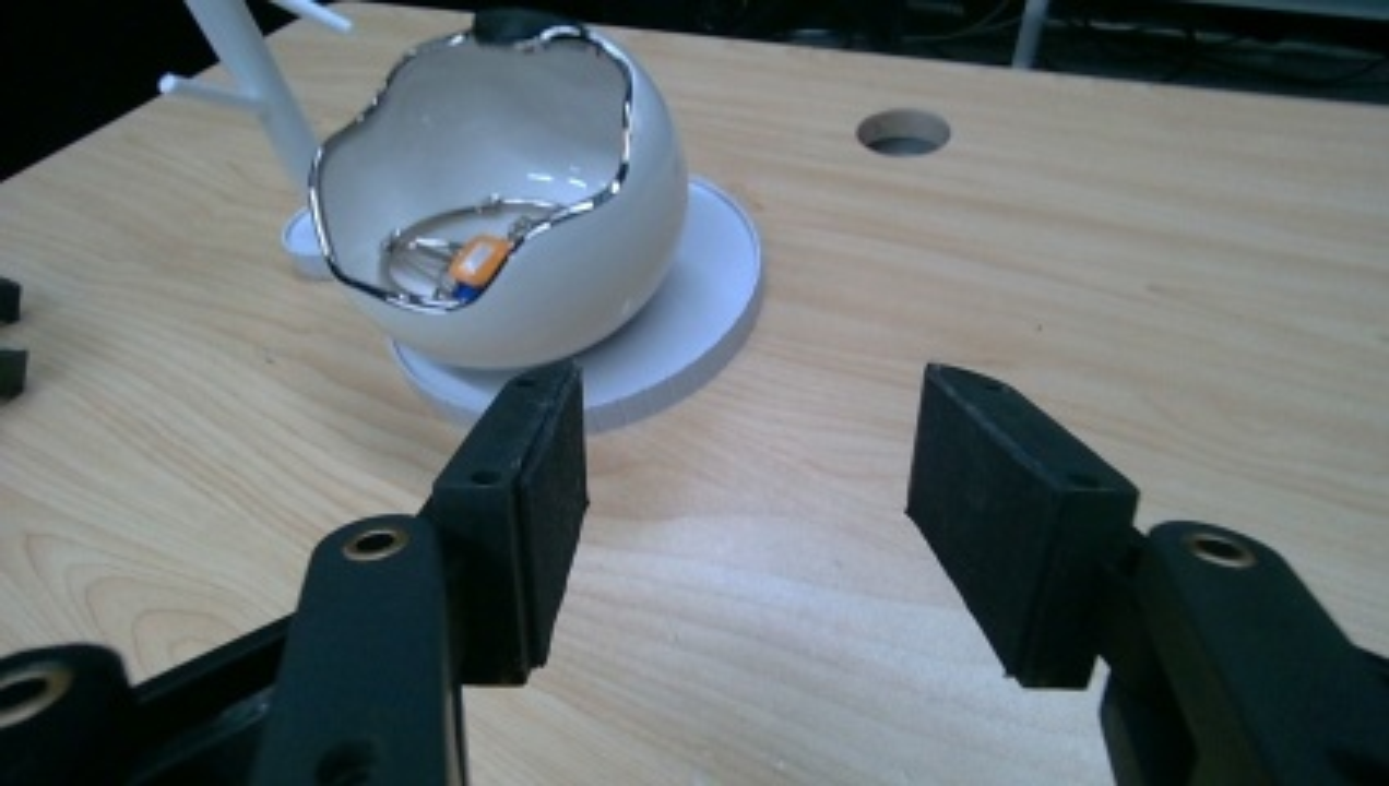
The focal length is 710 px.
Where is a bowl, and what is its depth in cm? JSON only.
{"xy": [499, 185], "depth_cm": 31.6}
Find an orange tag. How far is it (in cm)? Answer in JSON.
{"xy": [466, 263], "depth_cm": 28.6}
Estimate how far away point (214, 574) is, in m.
0.254
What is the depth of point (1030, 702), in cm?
19.4
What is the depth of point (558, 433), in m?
0.089
